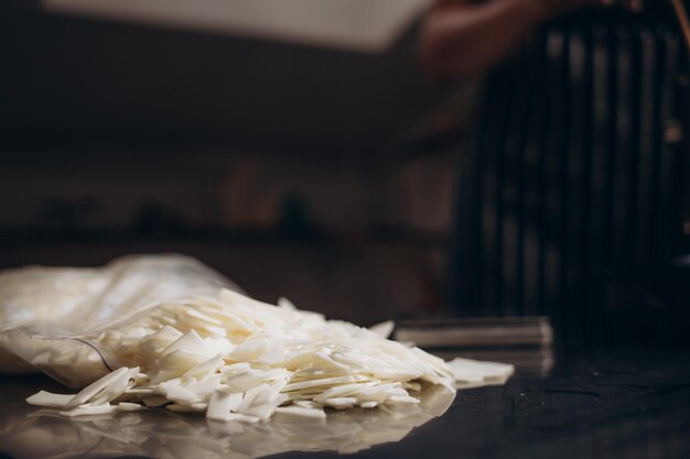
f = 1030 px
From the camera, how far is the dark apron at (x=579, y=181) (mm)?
1295 millimeters
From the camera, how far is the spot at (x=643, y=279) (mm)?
925 millimeters
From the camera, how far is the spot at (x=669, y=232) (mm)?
1251 millimeters
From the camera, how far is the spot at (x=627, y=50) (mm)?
1326 millimeters
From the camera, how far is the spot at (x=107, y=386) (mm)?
726 millimeters
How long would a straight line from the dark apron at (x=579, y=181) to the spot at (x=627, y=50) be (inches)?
7.4 inches
